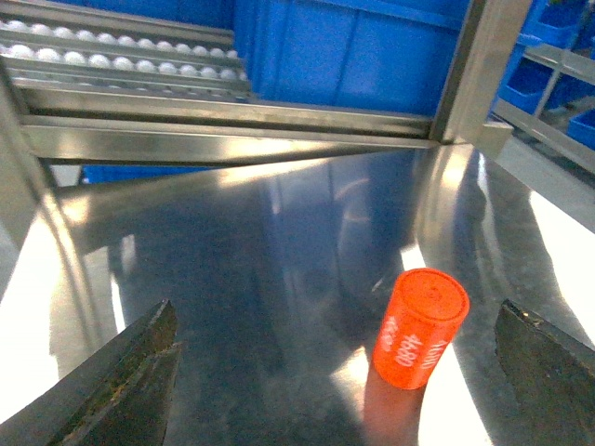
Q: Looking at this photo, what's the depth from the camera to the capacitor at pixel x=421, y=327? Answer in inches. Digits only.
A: 9.2
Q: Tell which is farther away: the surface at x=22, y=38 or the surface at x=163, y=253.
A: surface at x=22, y=38
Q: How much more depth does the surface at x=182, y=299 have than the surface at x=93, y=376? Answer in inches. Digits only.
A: 10.6
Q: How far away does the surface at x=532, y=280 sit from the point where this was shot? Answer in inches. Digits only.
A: 15.8
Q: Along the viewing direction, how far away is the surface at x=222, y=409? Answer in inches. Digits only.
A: 10.3
